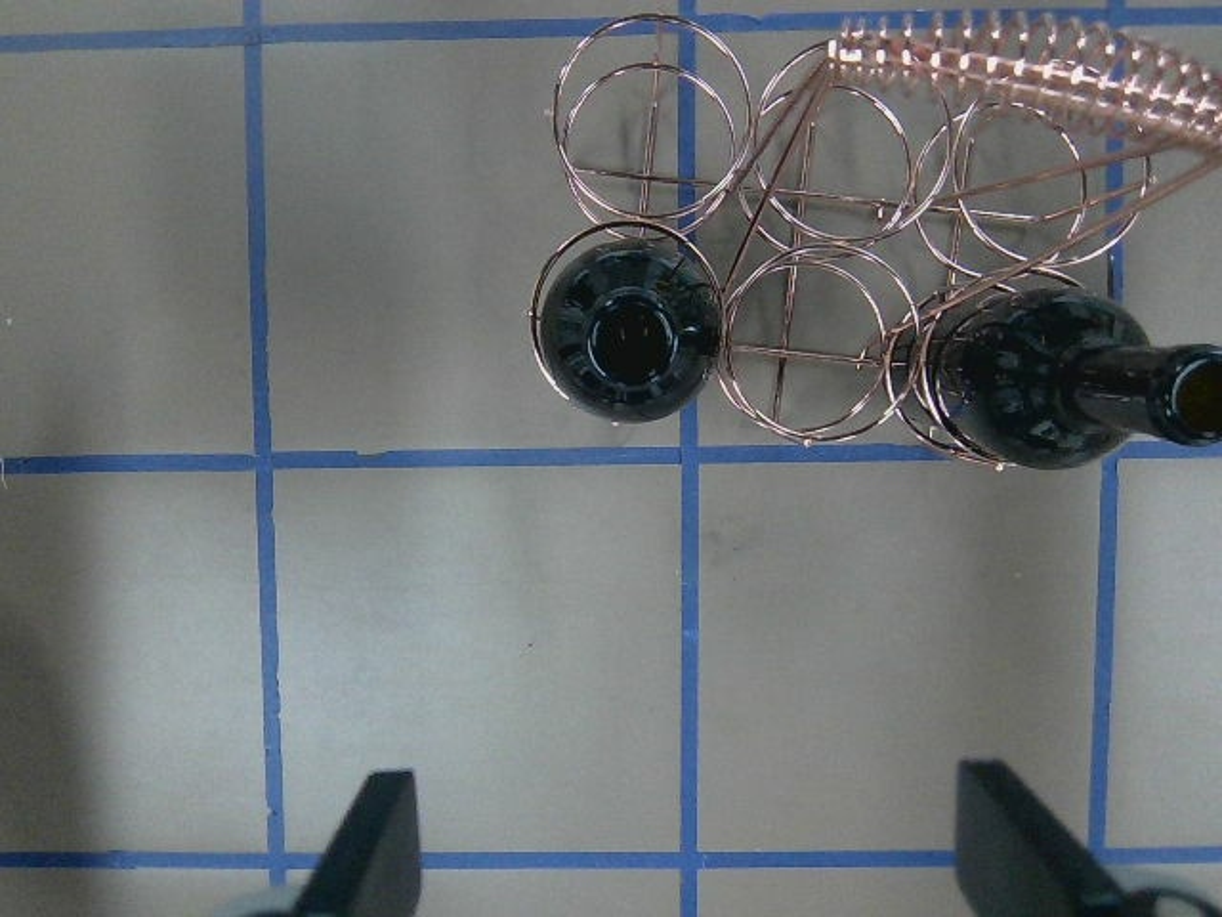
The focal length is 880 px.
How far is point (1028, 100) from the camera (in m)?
0.177
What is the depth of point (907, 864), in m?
0.516
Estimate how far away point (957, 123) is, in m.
0.484
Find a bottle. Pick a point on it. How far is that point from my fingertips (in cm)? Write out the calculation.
Where the fingertips would meet: pixel (682, 784), depth ~ 16.0 cm
Bottle: pixel (631, 319), depth ~ 24.3 cm
Ahead = object depth - fingertip depth = 24.3 - 16.0 = 8.3 cm
Right of the fingertips ~ -0.8 cm
Down from the fingertips ~ -9.7 cm
Straight-line distance = sqrt(ahead**2 + right**2 + down**2) = sqrt(8.3**2 + (-0.8)**2 + (-9.7)**2) = 12.8 cm
